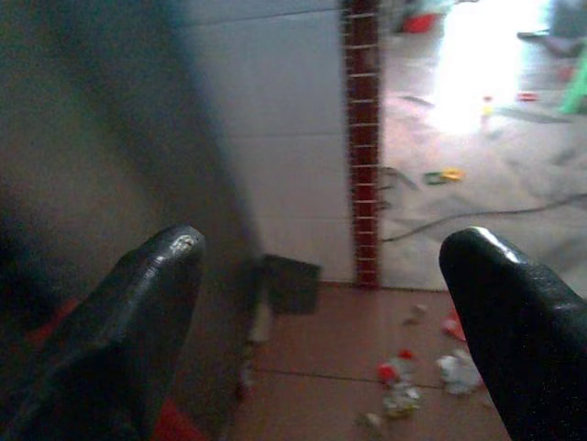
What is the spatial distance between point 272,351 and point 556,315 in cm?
96.4

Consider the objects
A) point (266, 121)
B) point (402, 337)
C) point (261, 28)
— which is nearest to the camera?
point (261, 28)

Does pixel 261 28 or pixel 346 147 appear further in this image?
pixel 346 147

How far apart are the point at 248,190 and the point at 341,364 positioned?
48.5cm

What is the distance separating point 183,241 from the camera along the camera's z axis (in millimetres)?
89

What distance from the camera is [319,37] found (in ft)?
2.147

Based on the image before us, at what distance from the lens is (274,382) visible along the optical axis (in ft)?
2.959

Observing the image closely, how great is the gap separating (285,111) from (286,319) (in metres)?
0.563

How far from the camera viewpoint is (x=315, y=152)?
0.822 m

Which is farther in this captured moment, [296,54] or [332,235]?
[332,235]

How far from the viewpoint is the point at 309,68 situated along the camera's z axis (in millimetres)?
696

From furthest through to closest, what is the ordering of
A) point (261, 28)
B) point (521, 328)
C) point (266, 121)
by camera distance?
point (266, 121)
point (261, 28)
point (521, 328)

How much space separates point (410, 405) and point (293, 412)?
0.850 feet

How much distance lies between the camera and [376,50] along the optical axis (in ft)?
2.128

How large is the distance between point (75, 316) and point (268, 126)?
76.6 centimetres

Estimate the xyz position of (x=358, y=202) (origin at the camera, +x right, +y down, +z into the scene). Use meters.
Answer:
(0.143, -0.033, 0.876)

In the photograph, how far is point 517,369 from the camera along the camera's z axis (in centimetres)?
7.0

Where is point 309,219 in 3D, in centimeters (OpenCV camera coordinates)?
(3.2, 0.5, 95.6)

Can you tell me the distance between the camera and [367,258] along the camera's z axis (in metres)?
0.995

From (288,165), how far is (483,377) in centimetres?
79.4

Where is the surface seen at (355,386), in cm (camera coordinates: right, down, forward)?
(13.7, 39.6, 87.2)

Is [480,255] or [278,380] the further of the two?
[278,380]

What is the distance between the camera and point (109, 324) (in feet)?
0.198
